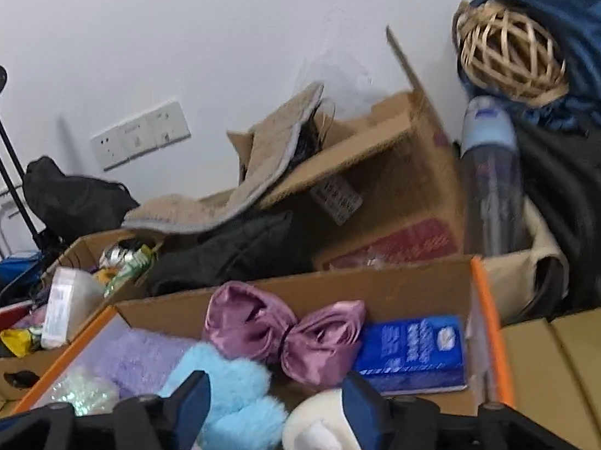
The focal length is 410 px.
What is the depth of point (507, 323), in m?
0.287
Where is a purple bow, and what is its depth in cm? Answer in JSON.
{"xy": [250, 322], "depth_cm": 28.0}
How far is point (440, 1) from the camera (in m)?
0.587
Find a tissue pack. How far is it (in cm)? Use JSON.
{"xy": [405, 354], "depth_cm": 25.6}
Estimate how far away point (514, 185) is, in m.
0.360
